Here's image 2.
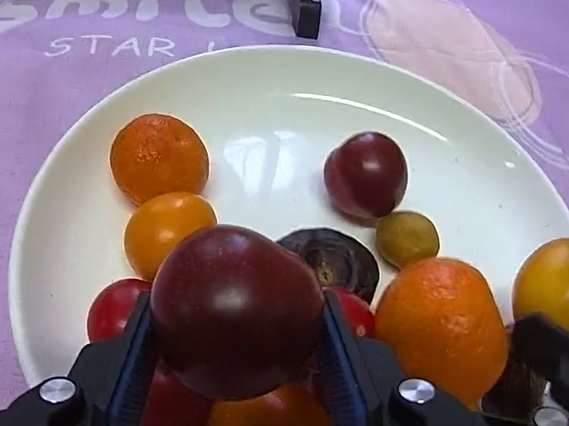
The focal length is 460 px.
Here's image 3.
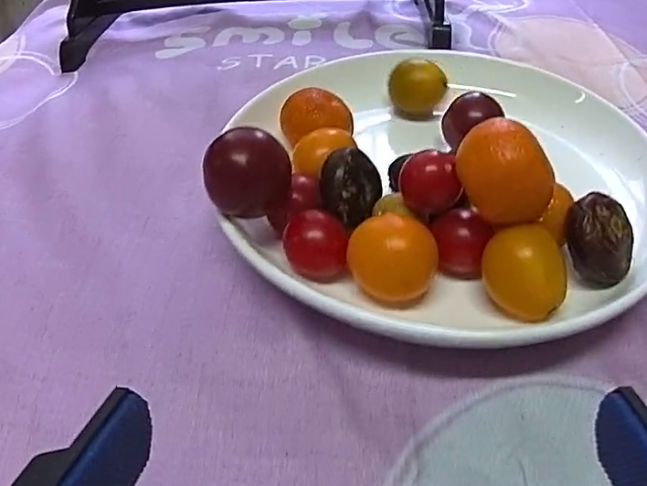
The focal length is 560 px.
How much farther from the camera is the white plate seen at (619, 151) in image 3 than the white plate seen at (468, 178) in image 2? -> 93 mm.
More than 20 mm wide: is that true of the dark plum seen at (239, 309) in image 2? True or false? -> True.
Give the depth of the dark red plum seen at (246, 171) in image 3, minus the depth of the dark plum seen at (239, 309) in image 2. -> 144 mm.
